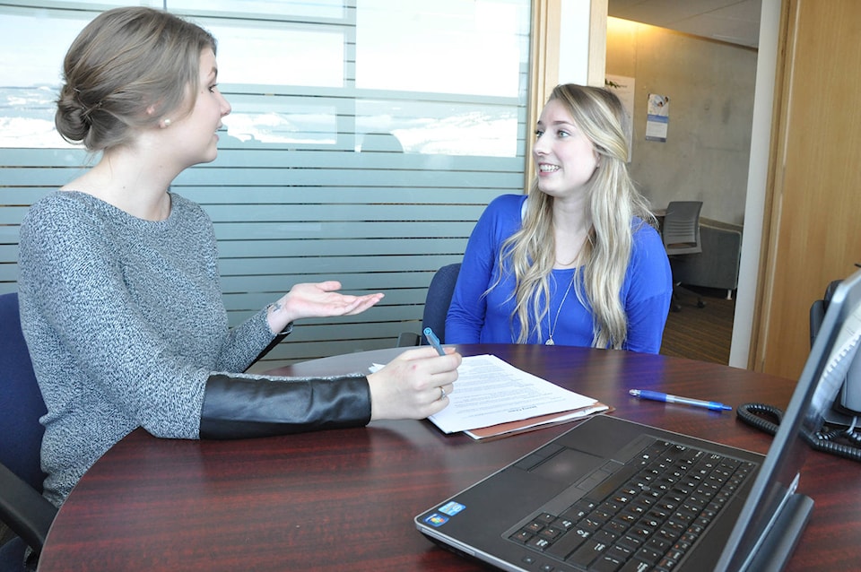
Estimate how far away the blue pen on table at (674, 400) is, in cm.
119.0
